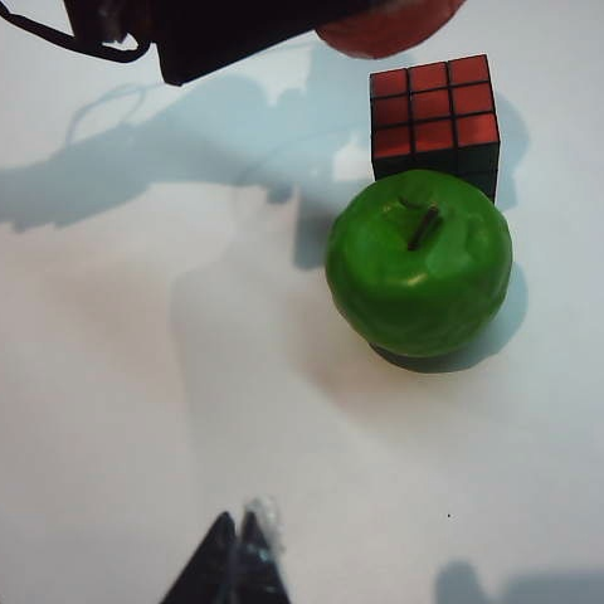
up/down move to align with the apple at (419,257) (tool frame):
down: 21 millimetres
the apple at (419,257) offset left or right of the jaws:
right: 55 millimetres
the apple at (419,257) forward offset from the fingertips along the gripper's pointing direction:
140 millimetres
